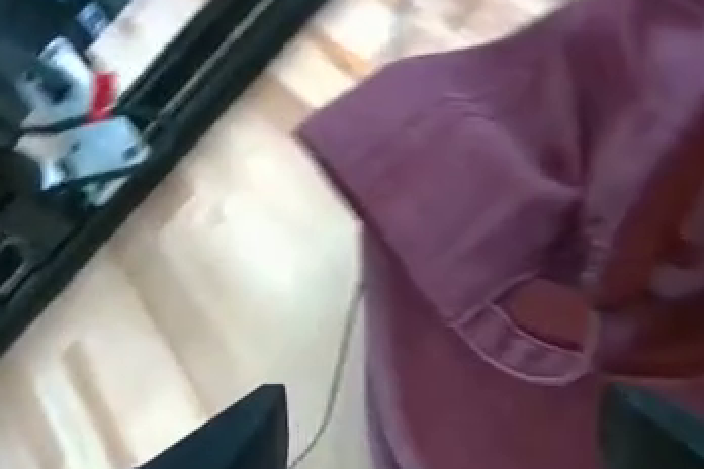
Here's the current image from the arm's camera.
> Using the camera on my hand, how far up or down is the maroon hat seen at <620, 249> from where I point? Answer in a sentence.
In the wrist camera image, the vertical offset of the maroon hat seen at <620, 249> from the gripper's pointing line is 0.7 cm up.
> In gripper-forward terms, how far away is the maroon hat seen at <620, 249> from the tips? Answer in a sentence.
The approach depth from the fingertips to the maroon hat seen at <620, 249> is about 8.3 cm.
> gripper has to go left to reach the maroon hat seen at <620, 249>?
No.
